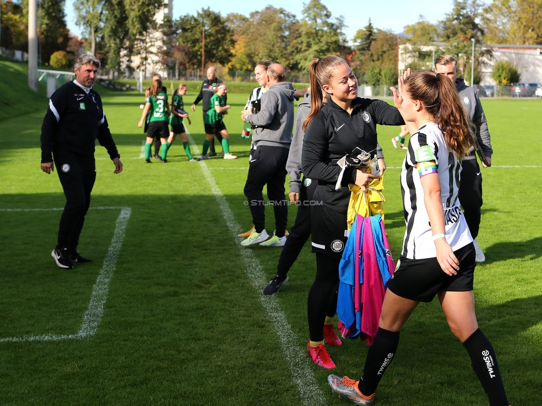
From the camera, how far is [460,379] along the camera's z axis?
3.94 m

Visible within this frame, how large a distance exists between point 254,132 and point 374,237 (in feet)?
11.2

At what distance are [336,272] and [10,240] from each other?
527cm

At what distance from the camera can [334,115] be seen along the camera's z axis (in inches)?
153

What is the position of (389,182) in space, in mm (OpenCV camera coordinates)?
(2332, -399, 12103)

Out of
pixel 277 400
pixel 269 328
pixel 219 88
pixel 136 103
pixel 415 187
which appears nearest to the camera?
pixel 415 187

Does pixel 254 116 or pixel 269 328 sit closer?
pixel 269 328

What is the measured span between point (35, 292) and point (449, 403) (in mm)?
3946

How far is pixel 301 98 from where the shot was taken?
20.8ft

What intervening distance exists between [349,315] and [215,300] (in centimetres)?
186

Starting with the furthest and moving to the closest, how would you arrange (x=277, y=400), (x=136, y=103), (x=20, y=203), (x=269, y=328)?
1. (x=136, y=103)
2. (x=20, y=203)
3. (x=269, y=328)
4. (x=277, y=400)

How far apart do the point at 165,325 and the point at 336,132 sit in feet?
7.12

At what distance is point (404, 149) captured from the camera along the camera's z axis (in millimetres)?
17550

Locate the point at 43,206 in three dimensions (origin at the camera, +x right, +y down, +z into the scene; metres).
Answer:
(-3.64, 0.06, 9.98)

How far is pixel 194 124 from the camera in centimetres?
2692

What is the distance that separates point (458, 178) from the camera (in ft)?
10.5

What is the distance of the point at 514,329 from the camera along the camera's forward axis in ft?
15.7

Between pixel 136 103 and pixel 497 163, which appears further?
pixel 136 103

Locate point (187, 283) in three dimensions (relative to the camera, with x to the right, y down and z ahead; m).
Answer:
(-0.81, 0.78, 6.07)

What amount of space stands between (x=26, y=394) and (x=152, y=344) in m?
0.98

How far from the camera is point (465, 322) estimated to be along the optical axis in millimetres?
3109

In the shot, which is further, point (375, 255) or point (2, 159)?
point (2, 159)

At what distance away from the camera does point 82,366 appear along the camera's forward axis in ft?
13.9
